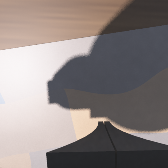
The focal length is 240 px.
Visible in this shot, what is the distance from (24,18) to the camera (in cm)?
12.2

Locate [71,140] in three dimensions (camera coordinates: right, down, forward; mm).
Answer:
(-8, 35, 147)

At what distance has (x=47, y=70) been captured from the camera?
0.432 feet

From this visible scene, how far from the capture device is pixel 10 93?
13.5 cm

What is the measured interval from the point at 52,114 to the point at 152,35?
71mm

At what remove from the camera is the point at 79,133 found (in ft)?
0.476

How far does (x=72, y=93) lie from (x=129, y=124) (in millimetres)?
39

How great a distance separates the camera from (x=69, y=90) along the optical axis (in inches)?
5.35

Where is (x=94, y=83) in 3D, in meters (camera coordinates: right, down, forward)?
(0.006, 0.000, 0.135)

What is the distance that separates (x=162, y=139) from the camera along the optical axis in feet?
0.487

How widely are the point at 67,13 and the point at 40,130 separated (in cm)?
7.1

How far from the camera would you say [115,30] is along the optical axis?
126 mm

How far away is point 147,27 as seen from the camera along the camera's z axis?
4.96 inches

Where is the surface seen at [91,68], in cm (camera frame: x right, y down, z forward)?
(0.4, -0.9, 13.2)

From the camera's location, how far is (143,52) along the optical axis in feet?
0.427
